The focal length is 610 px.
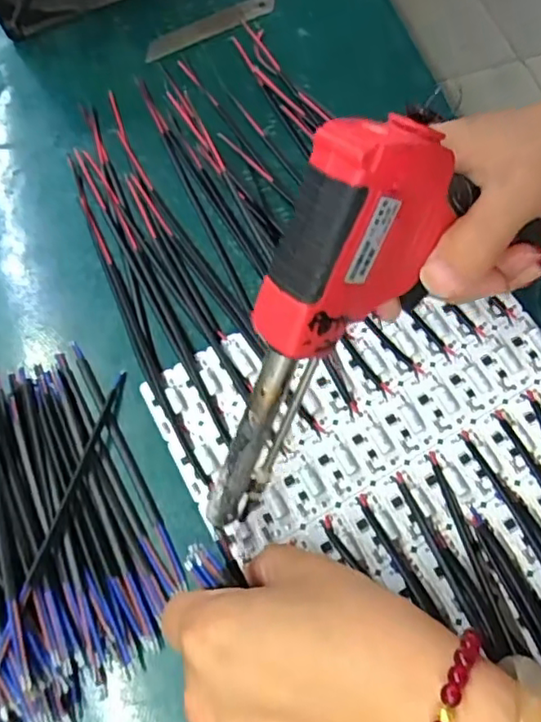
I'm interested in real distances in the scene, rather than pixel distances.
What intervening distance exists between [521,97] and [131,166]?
1.260 metres

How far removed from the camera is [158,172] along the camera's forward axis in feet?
1.232

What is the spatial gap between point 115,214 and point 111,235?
1.5 cm

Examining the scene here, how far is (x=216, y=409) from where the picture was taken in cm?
32.2

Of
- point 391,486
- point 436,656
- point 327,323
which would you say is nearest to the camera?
point 436,656

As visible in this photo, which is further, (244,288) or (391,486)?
(244,288)

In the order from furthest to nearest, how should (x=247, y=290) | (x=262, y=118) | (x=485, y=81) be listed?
1. (x=485, y=81)
2. (x=262, y=118)
3. (x=247, y=290)

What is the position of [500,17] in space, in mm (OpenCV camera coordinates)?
(497, -742, 1260)

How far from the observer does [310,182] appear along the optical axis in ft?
0.669

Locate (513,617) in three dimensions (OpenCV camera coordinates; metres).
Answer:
(0.108, 0.113, 0.277)

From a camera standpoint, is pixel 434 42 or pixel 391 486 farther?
pixel 434 42

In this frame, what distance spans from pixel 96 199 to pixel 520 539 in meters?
0.293

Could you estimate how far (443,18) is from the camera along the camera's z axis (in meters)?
1.197

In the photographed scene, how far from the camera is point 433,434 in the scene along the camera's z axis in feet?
1.009

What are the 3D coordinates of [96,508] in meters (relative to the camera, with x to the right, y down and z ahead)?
(-0.085, 0.071, 0.310)

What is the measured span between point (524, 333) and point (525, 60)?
4.183 feet

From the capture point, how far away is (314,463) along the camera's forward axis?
30.8cm

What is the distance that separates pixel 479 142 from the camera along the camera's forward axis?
236 mm

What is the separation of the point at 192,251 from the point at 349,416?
0.131m

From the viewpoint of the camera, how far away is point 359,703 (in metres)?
0.194

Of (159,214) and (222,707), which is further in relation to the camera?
(159,214)

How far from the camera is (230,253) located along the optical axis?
0.354 m

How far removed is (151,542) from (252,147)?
0.765 ft
